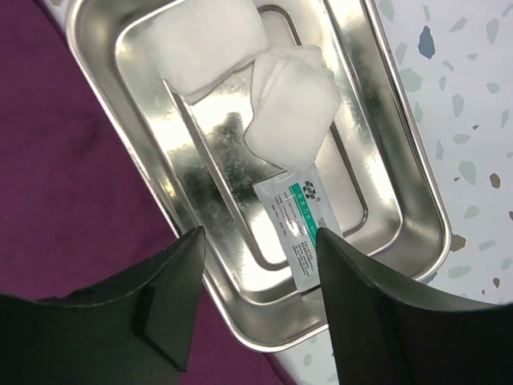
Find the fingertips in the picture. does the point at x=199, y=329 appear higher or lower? Lower.
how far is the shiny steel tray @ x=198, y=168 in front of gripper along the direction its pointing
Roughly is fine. Approximately 8 cm.
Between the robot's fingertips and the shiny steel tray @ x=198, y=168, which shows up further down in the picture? The robot's fingertips.
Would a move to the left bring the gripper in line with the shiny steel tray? Yes.
